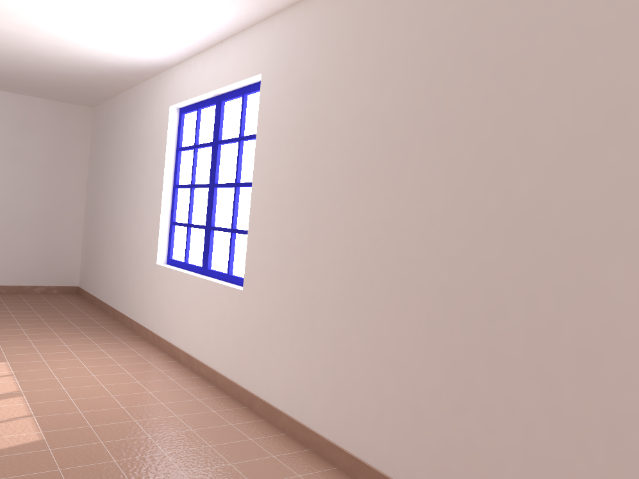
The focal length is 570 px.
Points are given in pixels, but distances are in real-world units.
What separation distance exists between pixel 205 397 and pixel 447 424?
6.32 ft

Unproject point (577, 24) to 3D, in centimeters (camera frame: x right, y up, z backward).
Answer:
(86, 72, -190)

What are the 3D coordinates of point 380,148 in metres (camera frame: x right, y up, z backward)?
(0.29, 0.43, -2.69)

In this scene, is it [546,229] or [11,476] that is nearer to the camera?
[546,229]

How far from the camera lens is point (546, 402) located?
191 cm

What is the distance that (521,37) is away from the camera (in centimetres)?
208

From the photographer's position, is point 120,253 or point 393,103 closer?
point 393,103

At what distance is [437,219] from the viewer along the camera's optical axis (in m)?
2.37

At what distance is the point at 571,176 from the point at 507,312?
528 mm

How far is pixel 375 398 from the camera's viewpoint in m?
2.62

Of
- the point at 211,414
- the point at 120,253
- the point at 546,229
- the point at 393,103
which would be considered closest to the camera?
the point at 546,229

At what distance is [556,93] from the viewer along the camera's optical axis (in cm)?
195

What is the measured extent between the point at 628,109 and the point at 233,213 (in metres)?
2.89

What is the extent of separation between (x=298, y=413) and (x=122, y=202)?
12.8 ft

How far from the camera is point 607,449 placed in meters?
1.73

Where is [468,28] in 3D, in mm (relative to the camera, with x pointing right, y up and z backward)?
(601, 853, -2292)

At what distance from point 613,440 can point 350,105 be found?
1.90 m

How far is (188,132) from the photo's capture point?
5244 millimetres

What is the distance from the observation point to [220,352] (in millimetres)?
3966

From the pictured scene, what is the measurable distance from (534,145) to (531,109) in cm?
14

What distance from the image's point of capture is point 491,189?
2147 mm

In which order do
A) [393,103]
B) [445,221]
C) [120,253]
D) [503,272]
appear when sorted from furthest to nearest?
[120,253], [393,103], [445,221], [503,272]

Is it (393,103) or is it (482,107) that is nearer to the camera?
(482,107)
